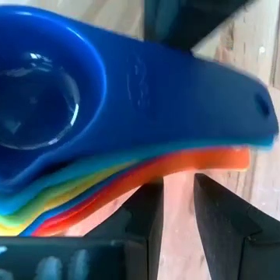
Lining up the fingers on the measuring cups at <63, 133> means moving them 41 millimetres left and 30 millimetres up.
In this image, the depth of the measuring cups at <63, 133> is roughly 83 millimetres.
